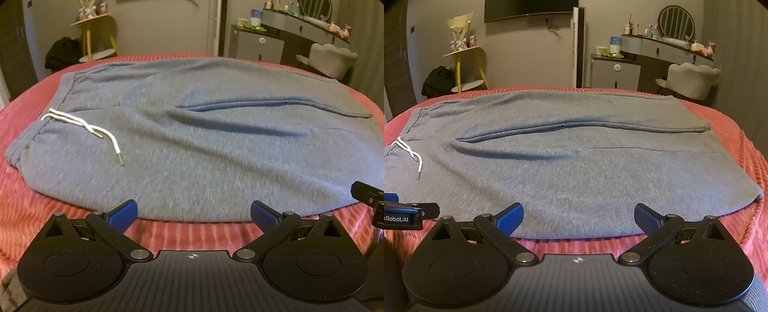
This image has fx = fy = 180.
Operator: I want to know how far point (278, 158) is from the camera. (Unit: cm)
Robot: It's about 26.4 centimetres away.
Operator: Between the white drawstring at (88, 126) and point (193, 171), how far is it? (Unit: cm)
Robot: They're about 20.2 centimetres apart.
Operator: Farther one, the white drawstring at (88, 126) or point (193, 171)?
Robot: My answer is the white drawstring at (88, 126).
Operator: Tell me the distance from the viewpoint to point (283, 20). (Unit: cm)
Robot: About 100.0 centimetres from the camera.
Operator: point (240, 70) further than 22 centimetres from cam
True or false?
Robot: true
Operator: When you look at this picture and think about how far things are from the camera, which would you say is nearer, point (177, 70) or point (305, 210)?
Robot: That's point (305, 210).
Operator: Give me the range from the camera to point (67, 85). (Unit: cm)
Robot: About 38.2 centimetres from the camera.
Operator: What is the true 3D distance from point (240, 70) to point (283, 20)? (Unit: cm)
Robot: I get 121.2 centimetres.
